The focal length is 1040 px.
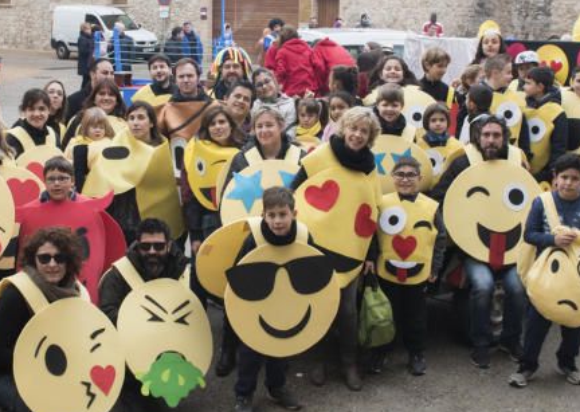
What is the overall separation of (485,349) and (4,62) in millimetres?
31042

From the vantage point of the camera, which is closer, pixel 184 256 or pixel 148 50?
pixel 184 256

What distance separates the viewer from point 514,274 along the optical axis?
23.2ft

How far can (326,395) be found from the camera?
654 centimetres

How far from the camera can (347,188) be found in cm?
647

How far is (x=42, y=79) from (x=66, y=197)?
77.5ft

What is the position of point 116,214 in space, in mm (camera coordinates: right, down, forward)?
(-1207, 55, 7195)

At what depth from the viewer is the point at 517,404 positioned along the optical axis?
21.1 feet

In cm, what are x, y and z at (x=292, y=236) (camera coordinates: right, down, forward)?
(1, 17, 597)

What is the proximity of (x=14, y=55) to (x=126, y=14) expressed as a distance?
6177 mm

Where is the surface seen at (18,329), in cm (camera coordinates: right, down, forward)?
(-141, 64, 539)

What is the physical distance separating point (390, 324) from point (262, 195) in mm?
1157

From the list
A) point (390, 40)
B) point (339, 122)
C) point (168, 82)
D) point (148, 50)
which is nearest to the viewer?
point (339, 122)

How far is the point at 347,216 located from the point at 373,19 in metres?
24.6

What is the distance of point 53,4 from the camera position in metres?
39.7

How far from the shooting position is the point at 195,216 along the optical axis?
7.28 metres

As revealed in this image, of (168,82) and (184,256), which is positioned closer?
(184,256)

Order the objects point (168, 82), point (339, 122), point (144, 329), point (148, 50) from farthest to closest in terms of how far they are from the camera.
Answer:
1. point (148, 50)
2. point (168, 82)
3. point (339, 122)
4. point (144, 329)

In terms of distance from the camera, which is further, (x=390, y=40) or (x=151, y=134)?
(x=390, y=40)

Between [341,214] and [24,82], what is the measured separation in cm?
2312

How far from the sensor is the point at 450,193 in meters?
7.08

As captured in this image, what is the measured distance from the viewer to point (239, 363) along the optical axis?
610 cm

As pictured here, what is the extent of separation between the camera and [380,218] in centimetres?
675
